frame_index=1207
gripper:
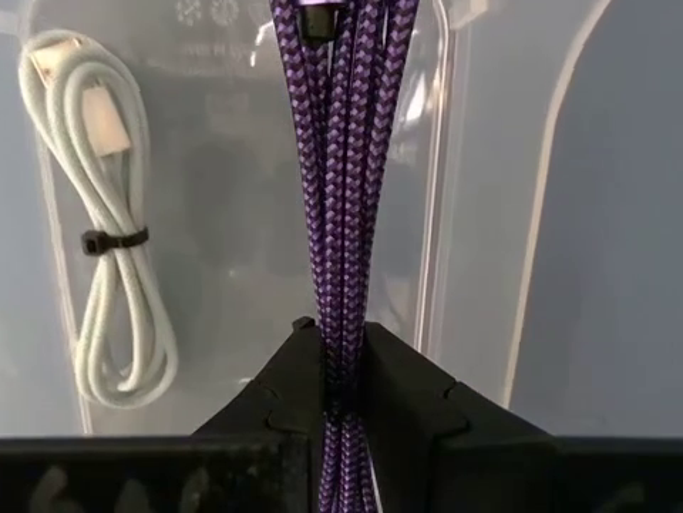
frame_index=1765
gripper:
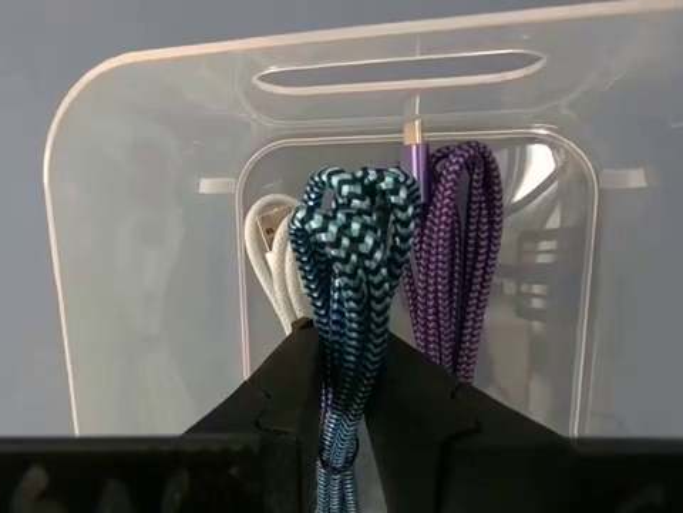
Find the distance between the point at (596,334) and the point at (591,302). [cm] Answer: 1.1 cm
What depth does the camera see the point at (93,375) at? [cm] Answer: 19.3 cm
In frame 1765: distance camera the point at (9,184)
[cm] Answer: 18.4 cm
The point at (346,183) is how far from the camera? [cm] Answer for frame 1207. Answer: 8.4 cm
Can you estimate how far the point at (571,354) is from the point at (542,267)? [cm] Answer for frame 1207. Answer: 3.2 cm
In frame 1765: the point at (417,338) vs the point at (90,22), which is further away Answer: the point at (90,22)
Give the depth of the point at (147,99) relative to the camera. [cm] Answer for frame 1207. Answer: 13.0 cm
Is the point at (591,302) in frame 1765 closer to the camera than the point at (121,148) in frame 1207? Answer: no
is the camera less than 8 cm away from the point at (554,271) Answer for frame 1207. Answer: no
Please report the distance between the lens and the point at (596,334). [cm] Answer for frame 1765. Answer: 15.8 cm
